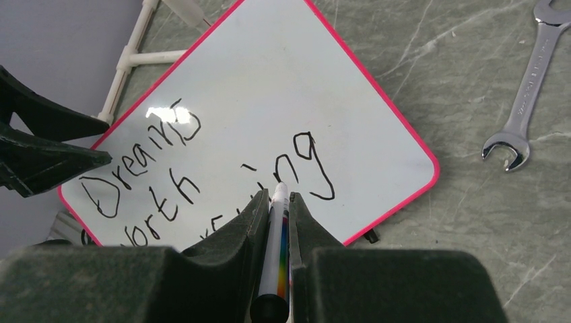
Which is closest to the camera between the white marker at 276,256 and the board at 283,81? The white marker
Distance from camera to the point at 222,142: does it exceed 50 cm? No
